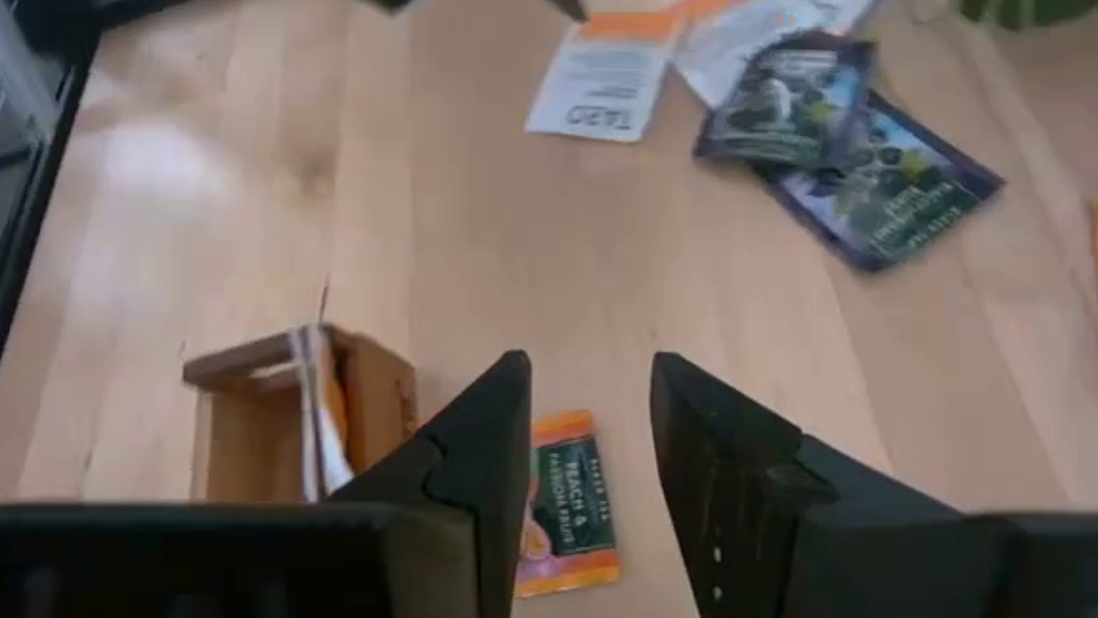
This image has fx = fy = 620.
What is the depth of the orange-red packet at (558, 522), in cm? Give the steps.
True span ≈ 6.5 cm
Opposite edges: (540, 421), (570, 588)
Span in pixels = √((570 − 540)² + (588 − 421)²) = 170 px
Distance = focal length × true span / span in pixels = 620 × 6.5 / 170 = 23.7 cm
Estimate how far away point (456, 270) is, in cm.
30.6
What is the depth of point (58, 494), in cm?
32.3
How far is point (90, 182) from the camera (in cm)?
42.5
